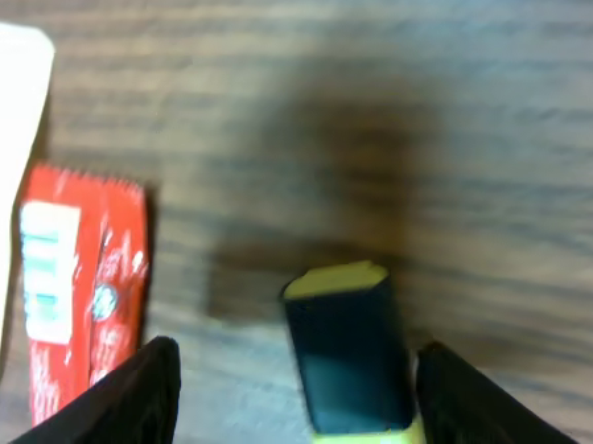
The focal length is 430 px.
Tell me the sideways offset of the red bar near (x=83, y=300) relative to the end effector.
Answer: For the red bar near (x=83, y=300): 2.1 inches left.
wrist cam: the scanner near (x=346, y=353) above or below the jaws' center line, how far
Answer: About 0.3 inches up.
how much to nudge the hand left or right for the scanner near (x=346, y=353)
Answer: For the scanner near (x=346, y=353): 0.4 inches right.
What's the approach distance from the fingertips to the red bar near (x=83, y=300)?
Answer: That'd be 0.5 inches.
